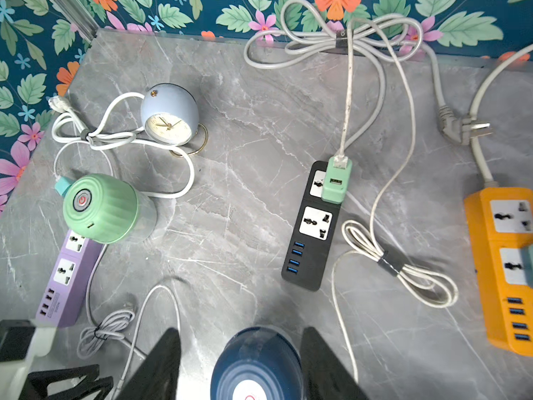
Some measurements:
Q1. If someone named the wrong side of the black power strip at (311, 225) for the orange power strip at (517, 269) from the camera's view, which side would a correction say: right or left?
A1. right

Q2. Cropping away the upper part of the picture bit by bit, which of the navy grinder at (256, 377) or the black power strip at (311, 225) is the last to remain?
A2. the navy grinder

Q3. If a tag for the gripper must sit beside it facing away from the black power strip at (311, 225), should it go on the gripper's left or right side?
A3. left

Q4. Reading the image from its top edge downward, does the navy grinder at (256, 377) come before the orange power strip at (517, 269)?
A4. no

Q5. If this picture were rotated 180 degrees, would the navy grinder at (256, 377) end up to the left or right of the orange power strip at (517, 269)?
A5. right

Q6. Under the rule 'ignore the black power strip at (311, 225) unless it is the nearer of it and the navy grinder at (256, 377) to the lens', is the black power strip at (311, 225) ignored?
A6. yes

